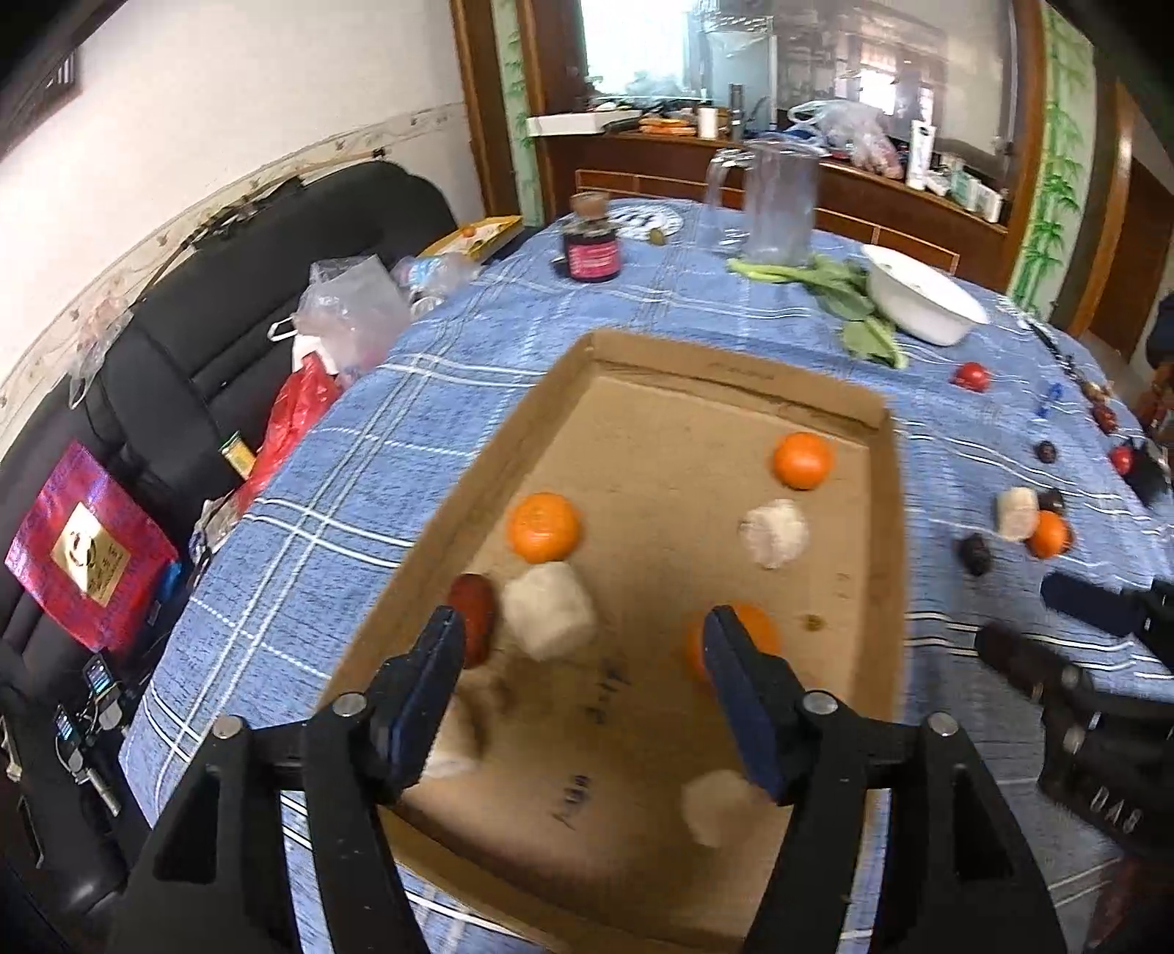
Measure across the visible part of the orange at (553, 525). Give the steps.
Real size: about 3.3 cm
Endpoints: (508, 532), (579, 522)
Size in pixels = sqrt((579 - 508)^2 + (532 - 522)^2) = 72 px
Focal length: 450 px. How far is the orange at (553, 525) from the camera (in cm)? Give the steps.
Depth = focal length * real size / size in pixels = 450 * 3.3 / 72 = 20.6 cm
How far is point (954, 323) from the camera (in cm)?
29.1
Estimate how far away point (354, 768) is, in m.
0.054
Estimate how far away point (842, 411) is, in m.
0.246
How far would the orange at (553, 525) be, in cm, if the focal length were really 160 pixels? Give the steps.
Depth = focal length * real size / size in pixels = 160 * 3.3 / 72 = 7.3 cm
